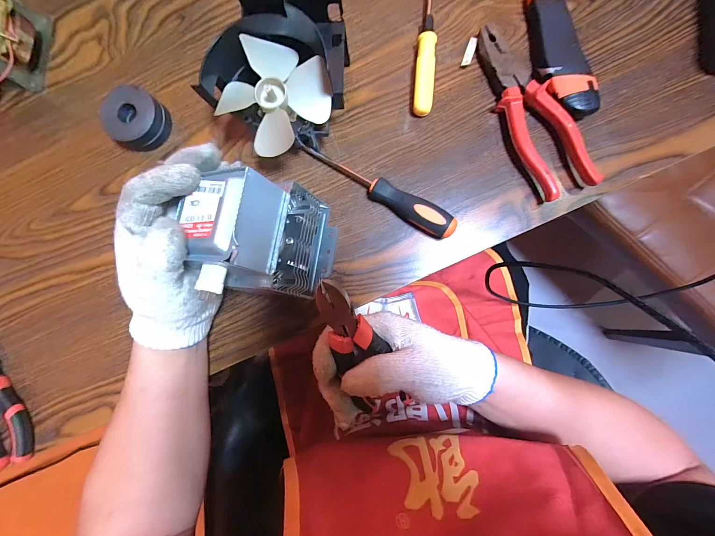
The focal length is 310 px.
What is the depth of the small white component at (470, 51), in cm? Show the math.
Opposite edges: (475, 36), (464, 67)
True size across the line of sight: about 3.6 cm
Apparent size = sqrt((475 - 464)^2 + (67 - 36)^2) = 33 px
Depth = focal length * true size / apparent size = 310 * 3.6 / 33 = 33.8 cm
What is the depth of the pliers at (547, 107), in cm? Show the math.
Opposite edges: (487, 24), (553, 201)
True size across the line of sight: about 19.2 cm
Apparent size = sqrt((553 - 487)^2 + (201 - 24)^2) = 189 px
Depth = focal length * true size / apparent size = 310 * 19.2 / 189 = 31.5 cm
